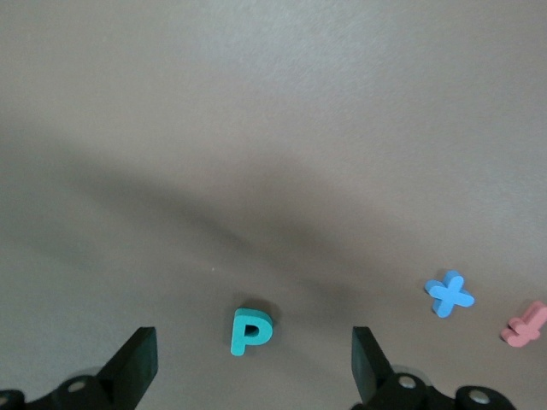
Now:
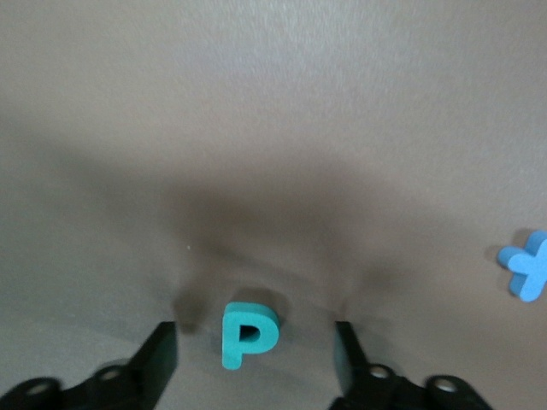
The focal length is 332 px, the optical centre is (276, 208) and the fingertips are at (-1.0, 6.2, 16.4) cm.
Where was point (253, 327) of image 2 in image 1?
[254, 326]
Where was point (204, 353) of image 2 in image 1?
[217, 343]
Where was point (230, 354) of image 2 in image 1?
[236, 344]
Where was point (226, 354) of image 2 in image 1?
[234, 345]
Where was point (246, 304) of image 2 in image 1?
[251, 310]
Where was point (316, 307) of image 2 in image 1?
[299, 315]
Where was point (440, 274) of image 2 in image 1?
[387, 294]
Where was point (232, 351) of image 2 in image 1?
[238, 342]
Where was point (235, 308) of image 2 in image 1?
[243, 313]
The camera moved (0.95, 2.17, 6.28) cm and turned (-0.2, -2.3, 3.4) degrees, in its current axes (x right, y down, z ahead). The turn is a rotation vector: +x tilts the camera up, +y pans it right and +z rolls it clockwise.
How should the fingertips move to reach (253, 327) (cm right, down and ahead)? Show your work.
In image 1: (254, 326)
Lens distortion: small
With the camera's turn undone = (254, 326) rotated by (0.2, 2.3, -3.4) degrees = (274, 325)
Shift in x = 274 − 253 = 21 px
Pixels from centre = 274 − 276 = -2 px
Depth = (focal length × move right − pixels from centre × move ahead) ÷ shift = (332 × 0.95 − (-2) × 6.28) ÷ 21 = (315.4 − (-12.56)) ÷ 21 = 327.96 ÷ 21 = 15.6 cm
Right of the camera = (x − centre x) × depth ÷ focal length = (253 − 276) × 15.6 ÷ 332 = -1.1 cm
Down from the camera = (y − centre y) × depth ÷ focal length = (327 − 208) × 15.6 ÷ 332 = 5.6 cm
Offset = (right, down, depth) − fingertips = (-1.1, 5.6, 15.6) − (-1.0, 6.2, 16.4) = (-0.1, -0.6, -0.8) cm
Would the fingertips close on that exact spot? yes
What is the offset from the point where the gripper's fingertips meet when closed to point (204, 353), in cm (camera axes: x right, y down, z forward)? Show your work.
In image 1: (217, 343)
Lens distortion: small
With the camera's turn undone = (217, 343) rotated by (0.2, 2.3, -3.4) degrees = (239, 344)
Shift in x = 239 − 204 = 35 px
Pixels from centre = 239 − 276 = -37 px
Depth = (focal length × move right − pixels from centre × move ahead) ÷ shift = (332 × 0.95 − (-37) × 6.28) ÷ 35 = (315.4 − (-232.36)) ÷ 35 = 547.76 ÷ 35 = 15.7 cm
Right of the camera = (x − centre x) × depth ÷ focal length = (204 − 276) × 15.7 ÷ 332 = -3.4 cm
Down from the camera = (y − centre y) × depth ÷ focal length = (353 − 208) × 15.7 ÷ 332 = 6.9 cm
Offset = (right, down, depth) − fingertips = (-3.4, 6.9, 15.7) − (-1.0, 6.2, 16.4) = (-2.4, 0.7, -0.7) cm
Would the fingertips close on that exact spot? maybe
